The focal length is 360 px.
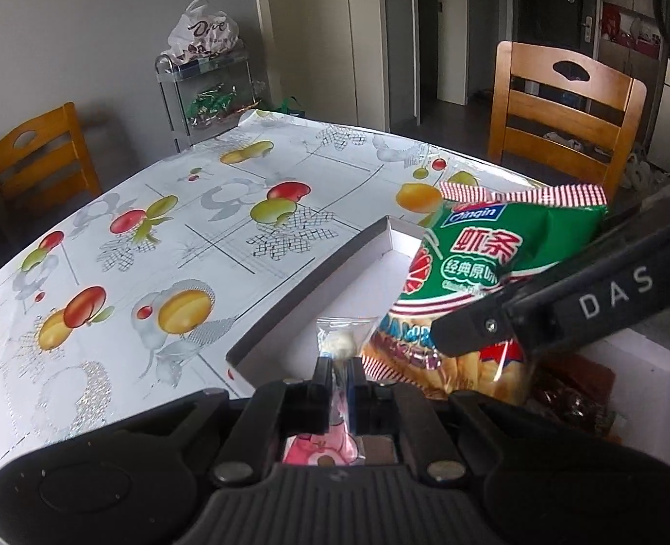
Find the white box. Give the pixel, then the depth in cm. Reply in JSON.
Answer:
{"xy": [365, 246], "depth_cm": 31.6}

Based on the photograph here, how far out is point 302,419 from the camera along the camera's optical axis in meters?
0.101

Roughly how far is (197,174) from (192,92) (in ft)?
3.139

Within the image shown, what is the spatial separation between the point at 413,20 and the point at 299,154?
232.2cm

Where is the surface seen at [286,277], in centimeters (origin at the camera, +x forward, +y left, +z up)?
(33.3, 4.5, -0.5)

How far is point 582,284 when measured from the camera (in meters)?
0.076

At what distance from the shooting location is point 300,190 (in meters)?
0.449

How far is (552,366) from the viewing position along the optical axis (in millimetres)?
211

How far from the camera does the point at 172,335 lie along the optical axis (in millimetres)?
291

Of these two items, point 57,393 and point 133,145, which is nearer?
point 57,393

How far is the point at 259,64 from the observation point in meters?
1.483

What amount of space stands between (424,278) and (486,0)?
3842 mm

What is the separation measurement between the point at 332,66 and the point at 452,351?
2.383 m

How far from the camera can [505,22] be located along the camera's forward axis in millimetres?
2801

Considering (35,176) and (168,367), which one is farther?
(35,176)

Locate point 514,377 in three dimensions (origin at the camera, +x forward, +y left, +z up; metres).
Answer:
(0.135, -0.077, -0.044)

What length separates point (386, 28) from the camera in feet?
6.367

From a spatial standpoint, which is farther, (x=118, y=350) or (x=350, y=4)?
(x=350, y=4)

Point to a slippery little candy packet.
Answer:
(341, 340)
